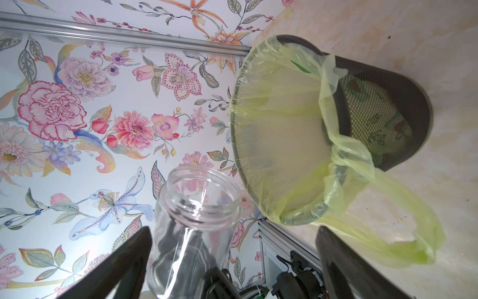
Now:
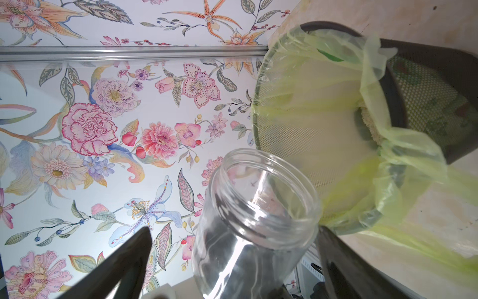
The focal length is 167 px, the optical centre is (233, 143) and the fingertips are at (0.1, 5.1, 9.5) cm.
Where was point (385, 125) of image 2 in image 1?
[334, 133]
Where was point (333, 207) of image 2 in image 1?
[294, 202]
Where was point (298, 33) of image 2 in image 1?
[274, 43]
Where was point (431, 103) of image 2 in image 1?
[375, 117]
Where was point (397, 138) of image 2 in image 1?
[342, 144]
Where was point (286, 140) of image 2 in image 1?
[260, 140]
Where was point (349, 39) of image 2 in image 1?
[313, 56]
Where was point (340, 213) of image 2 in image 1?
[299, 207]
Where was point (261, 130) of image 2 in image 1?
[238, 128]
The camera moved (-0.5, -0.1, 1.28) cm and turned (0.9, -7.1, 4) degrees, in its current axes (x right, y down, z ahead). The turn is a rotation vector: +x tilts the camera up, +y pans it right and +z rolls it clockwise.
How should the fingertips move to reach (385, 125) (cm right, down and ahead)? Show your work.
In image 1: (334, 133)
Lens distortion: small
With the camera's turn undone = (334, 133) rotated by (-0.9, 7.1, -4) degrees = (364, 126)
Parallax in x = 364 − 385 = -21 px
Pixels from centre = 364 − 233 = 131 px
Depth = (focal length × move right − pixels from centre × move ahead) ÷ parallax = (167 × (-0.5) − 131 × 1.28) ÷ (-21) = (-83.5 − 167.68) ÷ (-21) = -251.18 ÷ (-21) = 12.0 cm
Right of the camera = (x − centre x) × depth ÷ focal length = (385 − 233) × 12.0 ÷ 167 = 10.9 cm
Down from the camera = (y − centre y) × depth ÷ focal length = (125 − 143) × 12.0 ÷ 167 = -1.3 cm
From the fingertips = (right, down, depth) − fingertips = (10.9, -1.3, 12.0) − (0.1, 5.1, 9.5) = (10.8, -6.4, 2.5) cm
Between the fingers? no
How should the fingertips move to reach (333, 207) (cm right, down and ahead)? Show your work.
In image 1: (294, 202)
Lens distortion: small
With the camera's turn undone = (294, 202) rotated by (-0.9, 7.1, -4) degrees = (324, 203)
Parallax in x = 324 − 333 = -9 px, too small to triangulate
Depth ≈ 20.9 cm
Right of the camera ≈ 12.5 cm
Down from the camera ≈ 7.5 cm
From the fingertips = (right, down, depth) − fingertips = (12.5, 7.5, 20.9) − (0.1, 5.1, 9.5) = (12.4, 2.4, 11.4) cm
Between the fingers? no
